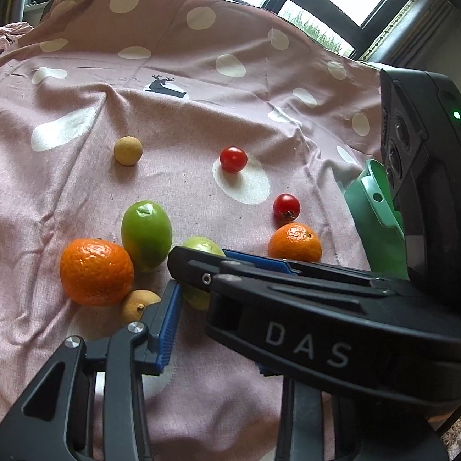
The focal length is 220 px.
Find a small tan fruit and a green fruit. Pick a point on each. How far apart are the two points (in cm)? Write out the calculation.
Small tan fruit: pixel (133, 306), depth ≈ 10.5 cm
Green fruit: pixel (145, 226), depth ≈ 12.3 cm
Offset across the image ≈ 4.3 cm
Depth offset = 12.3 − 10.5 = 1.8 cm
Distance = √(offset across the image² + depth offset²) = √(4.3² + 1.8²) = 4.7 cm
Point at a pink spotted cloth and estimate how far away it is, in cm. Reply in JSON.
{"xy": [192, 77], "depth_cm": 31.4}
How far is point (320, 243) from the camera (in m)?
0.16
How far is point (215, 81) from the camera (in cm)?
32.8
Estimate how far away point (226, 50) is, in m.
0.35
